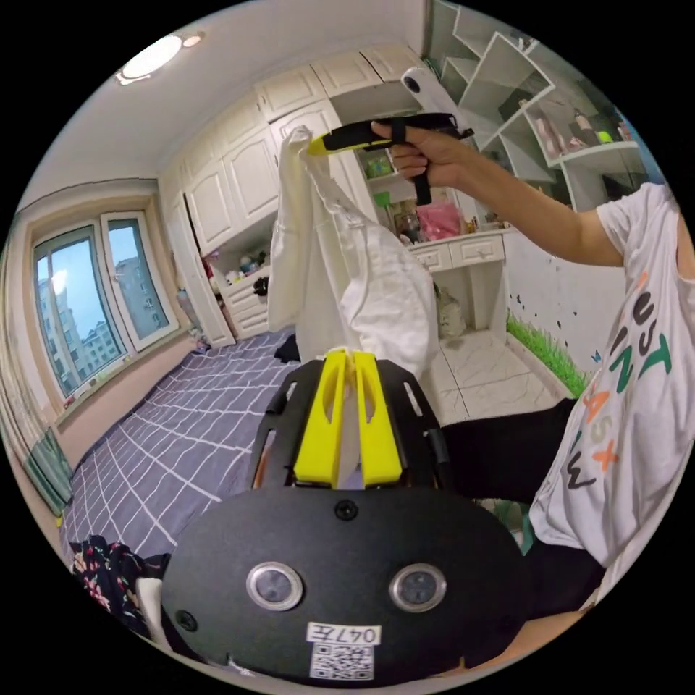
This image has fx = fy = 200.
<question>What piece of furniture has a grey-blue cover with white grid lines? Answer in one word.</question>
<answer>Bed</answer>
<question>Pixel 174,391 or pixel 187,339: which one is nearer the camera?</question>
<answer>pixel 174,391</answer>
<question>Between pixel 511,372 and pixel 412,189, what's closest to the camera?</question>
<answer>pixel 511,372</answer>
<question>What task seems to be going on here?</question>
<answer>Handling or folding a white garment</answer>
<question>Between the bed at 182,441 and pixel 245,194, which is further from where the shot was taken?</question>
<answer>pixel 245,194</answer>
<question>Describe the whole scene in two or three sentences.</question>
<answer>A person in a white printed T-shirt and black bottoms is in a bedroom, holding up a white garment with black and yellow grippers. There is a bed with a grid-patterned cover beside a window, and cream cabinets and shelves line the walls. Tall buildings can be seen outside.</answer>
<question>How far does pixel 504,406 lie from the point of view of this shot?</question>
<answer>1.27 m</answer>
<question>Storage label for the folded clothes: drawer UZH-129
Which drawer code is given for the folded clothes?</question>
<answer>The folded clothes go in drawer UZH-129.</answer>
